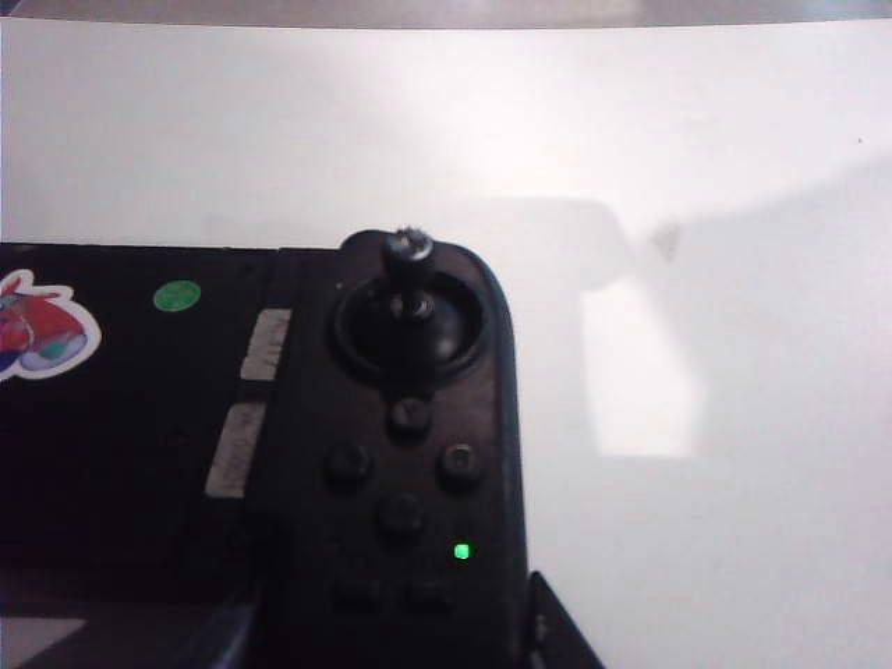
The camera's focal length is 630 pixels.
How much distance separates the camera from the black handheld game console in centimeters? 10.4 centimetres.
